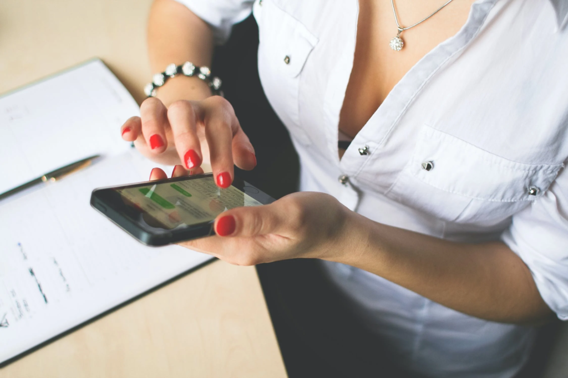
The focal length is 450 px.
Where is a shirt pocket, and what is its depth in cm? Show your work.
Location: (467, 181)
Endpoints: (399, 174), (547, 188)
Span in the image = sqrt((547 - 399)**2 + (188 - 174)**2) = 149 px
Actual span ~ 11.0 cm
Distance = focal length * actual span / span in the image = 450 * 11.0 / 149 = 33.2 cm
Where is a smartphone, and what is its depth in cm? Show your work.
Location: (172, 207)
Endpoints: (91, 205), (273, 198)
Span in the image = sqrt((273 - 91)**2 + (205 - 198)**2) = 182 px
Actual span ~ 10.7 cm
Distance = focal length * actual span / span in the image = 450 * 10.7 / 182 = 26.5 cm
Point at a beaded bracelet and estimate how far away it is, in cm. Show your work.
Location: (186, 72)
Endpoints: (144, 86), (220, 78)
Span in the image = sqrt((220 - 144)**2 + (86 - 78)**2) = 76 px
Actual span ~ 7.1 cm
Distance = focal length * actual span / span in the image = 450 * 7.1 / 76 = 42.0 cm
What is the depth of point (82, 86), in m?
0.44
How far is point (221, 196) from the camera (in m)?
0.30
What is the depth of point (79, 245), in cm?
33.5
